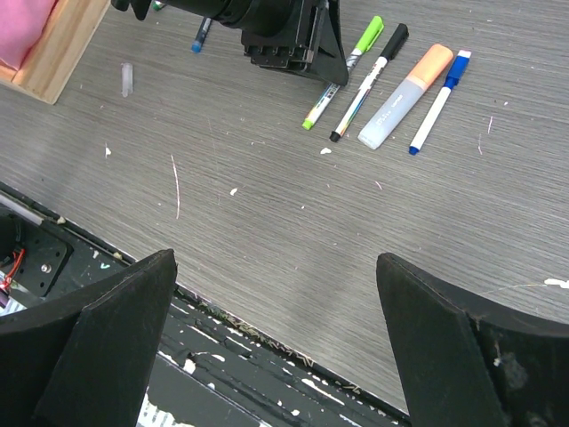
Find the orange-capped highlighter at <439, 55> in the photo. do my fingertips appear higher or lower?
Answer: lower
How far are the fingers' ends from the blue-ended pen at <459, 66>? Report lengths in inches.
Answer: 11.5 in
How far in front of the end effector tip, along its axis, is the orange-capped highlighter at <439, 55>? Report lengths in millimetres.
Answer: 246 mm
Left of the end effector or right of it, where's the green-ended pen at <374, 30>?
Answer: right
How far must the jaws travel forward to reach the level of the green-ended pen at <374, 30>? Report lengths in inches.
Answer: 11.8 in
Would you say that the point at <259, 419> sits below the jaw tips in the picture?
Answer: yes
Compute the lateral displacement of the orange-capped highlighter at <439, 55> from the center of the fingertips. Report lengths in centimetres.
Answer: right by 15.3 cm
